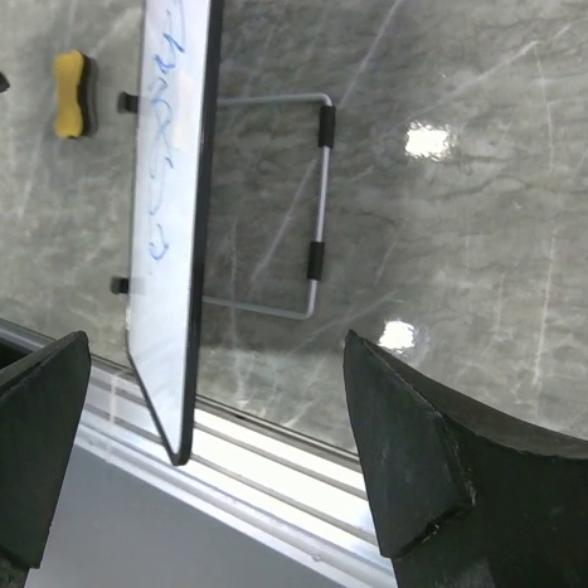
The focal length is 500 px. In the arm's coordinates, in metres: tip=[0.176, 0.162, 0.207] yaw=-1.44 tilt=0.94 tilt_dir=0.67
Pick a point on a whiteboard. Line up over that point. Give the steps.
Whiteboard: at (184, 11)
Going straight down, the gripper lands at: (406, 284)
Offset right in the image ≈ -0.075 m
Offset up in the image ≈ 0.139 m
Image right, in the arm's axes = (cos(yaw), sin(yaw)) = (cos(-1.44), sin(-1.44)) = (0.130, -0.991)
Image up, in the arm's axes = (-sin(yaw), cos(yaw)) = (0.991, 0.130)
Move = offset right · image right + offset up · image up = -0.075 · (0.130, -0.991) + 0.139 · (0.991, 0.130) = (0.128, 0.092) m
Target = tip + move = (0.176, 0.162) + (0.128, 0.092) = (0.304, 0.254) m
Distance to move = √(0.128² + 0.092²) = 0.158 m
Lined up to begin with (within 0.02 m)? 0.158 ≥ 0.02, so no
